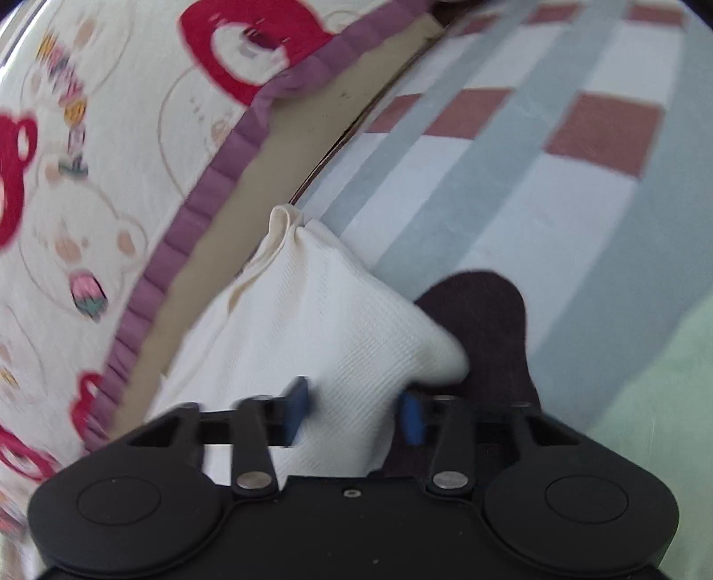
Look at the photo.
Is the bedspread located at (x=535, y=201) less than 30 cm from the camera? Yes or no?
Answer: yes
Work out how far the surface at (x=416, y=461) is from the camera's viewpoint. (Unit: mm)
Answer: 115 mm
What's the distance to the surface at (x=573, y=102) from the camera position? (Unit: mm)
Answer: 139 mm
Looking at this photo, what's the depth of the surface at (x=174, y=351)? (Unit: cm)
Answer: 45.5 cm
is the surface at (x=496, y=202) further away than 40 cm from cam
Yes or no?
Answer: no
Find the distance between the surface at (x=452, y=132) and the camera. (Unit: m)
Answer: 0.223 m
